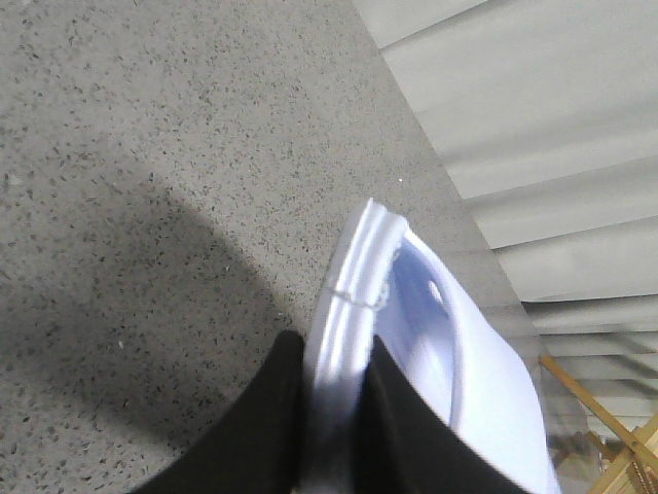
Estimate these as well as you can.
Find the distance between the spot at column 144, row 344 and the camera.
Along the camera's viewing axis, the spot at column 144, row 344 is 23.0 cm out.

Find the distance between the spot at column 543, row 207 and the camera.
Along the camera's viewing axis, the spot at column 543, row 207 is 68.1 cm out.

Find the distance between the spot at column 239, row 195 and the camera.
Along the camera's viewing axis, the spot at column 239, row 195 is 29.9 cm out.

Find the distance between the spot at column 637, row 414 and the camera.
Along the camera's viewing axis, the spot at column 637, row 414 is 121.9 cm out.

